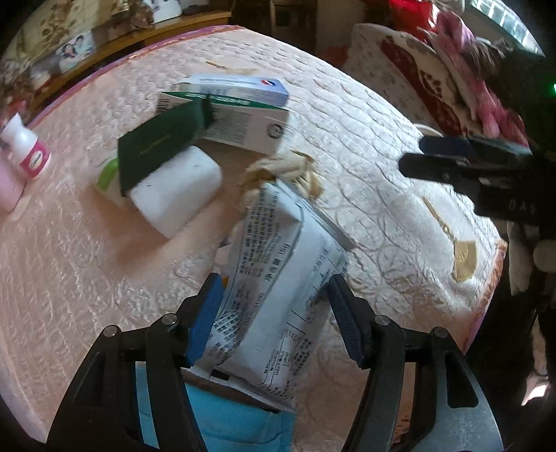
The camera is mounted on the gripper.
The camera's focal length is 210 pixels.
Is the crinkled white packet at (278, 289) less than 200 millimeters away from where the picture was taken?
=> Yes
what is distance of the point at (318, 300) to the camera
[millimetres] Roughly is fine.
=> 109
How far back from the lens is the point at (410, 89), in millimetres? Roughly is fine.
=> 538
